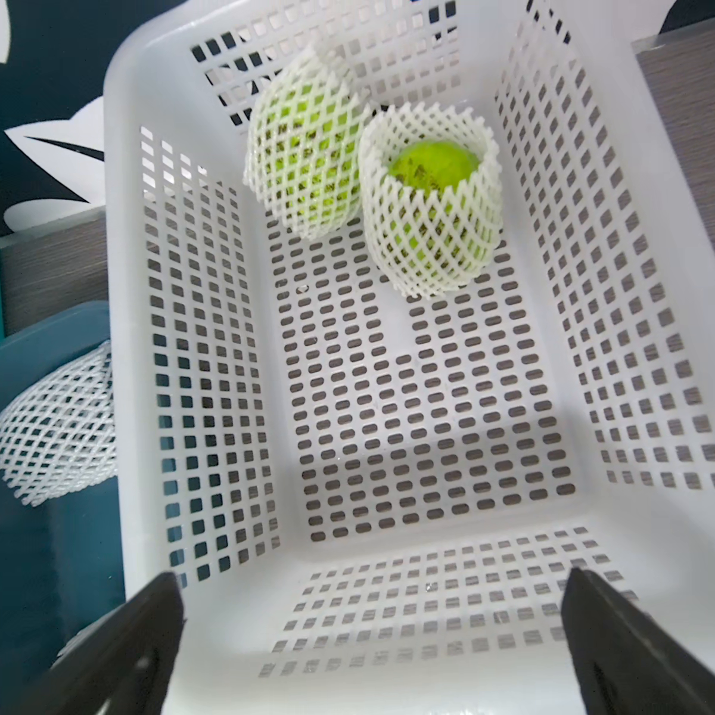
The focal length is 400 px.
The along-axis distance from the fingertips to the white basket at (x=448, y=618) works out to 4.9 cm.
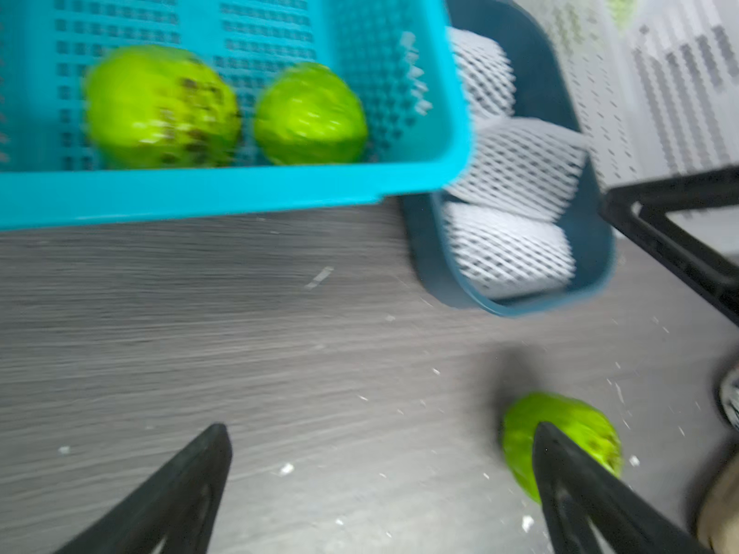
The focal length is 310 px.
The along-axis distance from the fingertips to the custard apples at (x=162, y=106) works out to 9.9 cm.
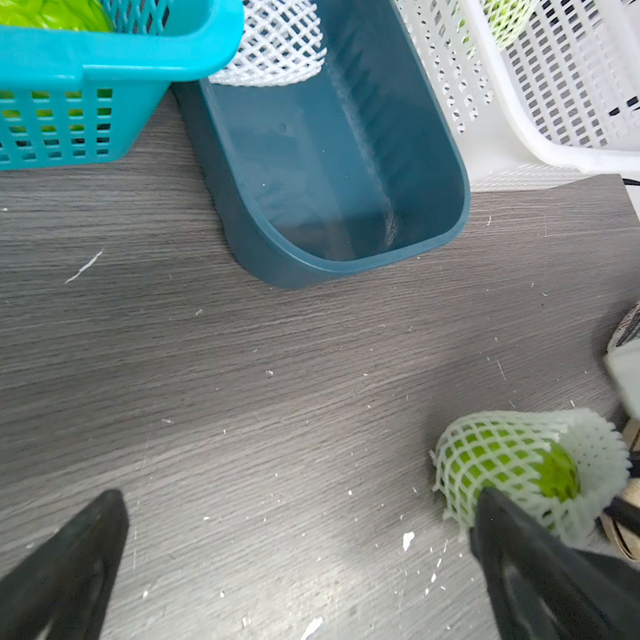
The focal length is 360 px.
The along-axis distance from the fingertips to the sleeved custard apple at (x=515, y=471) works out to 7.1 cm.
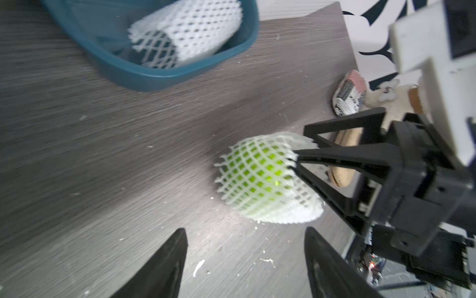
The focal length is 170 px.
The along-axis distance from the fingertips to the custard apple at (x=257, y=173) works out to 6.4 cm.
